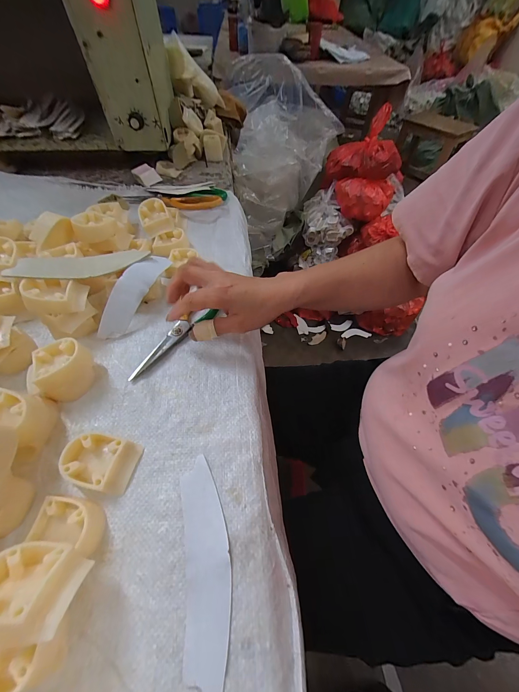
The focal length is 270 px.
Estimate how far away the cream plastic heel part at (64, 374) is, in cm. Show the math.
Edges: (27, 372), (95, 372)
Physical size ~ 7.3 cm
Apparent size = 95 - 27 = 68 px
Depth = focal length * physical size / apparent size = 270 * 7.3 / 68 = 29.0 cm
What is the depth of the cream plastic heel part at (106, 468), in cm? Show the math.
Edges: (60, 454), (134, 472)
Physical size ~ 7.0 cm
Apparent size = sqrt((134 - 60)**2 + (472 - 454)**2) = 76 px
Depth = focal length * physical size / apparent size = 270 * 7.0 / 76 = 24.9 cm
